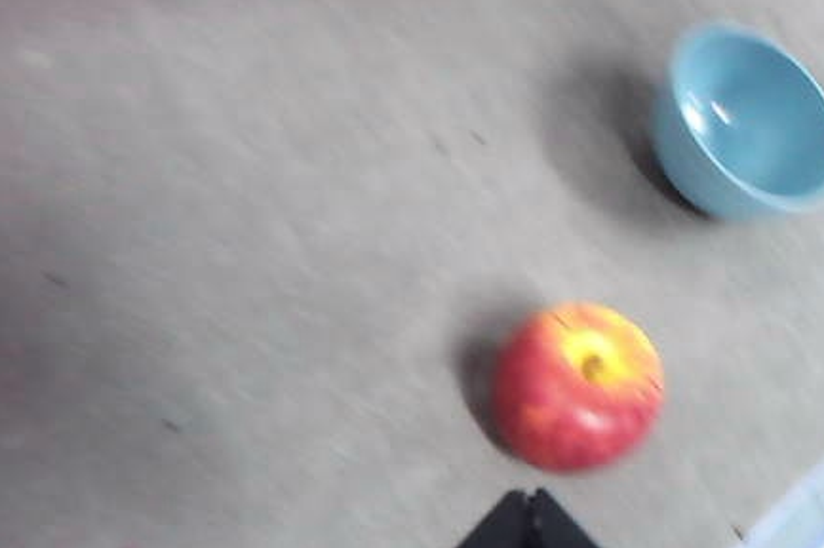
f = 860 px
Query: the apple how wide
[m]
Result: 0.08
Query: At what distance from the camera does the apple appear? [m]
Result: 0.38
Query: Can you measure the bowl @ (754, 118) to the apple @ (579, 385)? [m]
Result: 0.26
